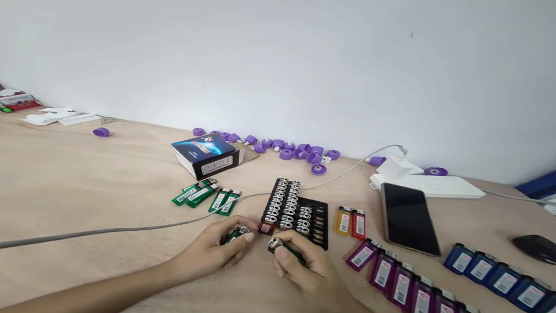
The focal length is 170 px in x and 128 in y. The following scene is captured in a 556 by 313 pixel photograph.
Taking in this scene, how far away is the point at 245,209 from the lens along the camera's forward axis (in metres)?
0.344

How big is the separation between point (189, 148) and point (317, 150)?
0.373 meters

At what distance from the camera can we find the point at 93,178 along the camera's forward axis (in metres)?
0.340

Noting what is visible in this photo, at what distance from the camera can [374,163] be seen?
0.561 m

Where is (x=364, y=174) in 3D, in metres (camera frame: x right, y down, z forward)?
(0.230, 0.066, 0.521)

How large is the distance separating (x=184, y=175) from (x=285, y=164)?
0.283m

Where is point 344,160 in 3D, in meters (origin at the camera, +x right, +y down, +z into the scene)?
(0.199, 0.020, 0.580)

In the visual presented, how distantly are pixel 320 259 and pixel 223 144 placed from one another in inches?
13.30

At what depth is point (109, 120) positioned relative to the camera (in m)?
0.586

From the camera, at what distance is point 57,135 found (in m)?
0.445

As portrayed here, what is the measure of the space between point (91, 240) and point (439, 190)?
2.426ft

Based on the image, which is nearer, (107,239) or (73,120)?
(107,239)

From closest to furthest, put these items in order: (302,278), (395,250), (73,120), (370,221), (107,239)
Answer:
(302,278) → (107,239) → (395,250) → (370,221) → (73,120)

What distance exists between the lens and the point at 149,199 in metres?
0.324

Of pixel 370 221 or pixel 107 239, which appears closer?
pixel 107 239

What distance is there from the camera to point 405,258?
1.050 ft

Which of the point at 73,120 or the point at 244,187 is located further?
the point at 73,120

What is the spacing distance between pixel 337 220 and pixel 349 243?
0.052 metres

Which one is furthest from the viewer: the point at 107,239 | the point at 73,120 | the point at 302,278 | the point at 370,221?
the point at 73,120

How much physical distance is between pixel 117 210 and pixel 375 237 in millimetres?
507

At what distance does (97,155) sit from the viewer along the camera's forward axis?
0.402m

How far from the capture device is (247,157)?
495 millimetres

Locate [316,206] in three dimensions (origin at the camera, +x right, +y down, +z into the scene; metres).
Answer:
(0.078, 0.141, 0.383)
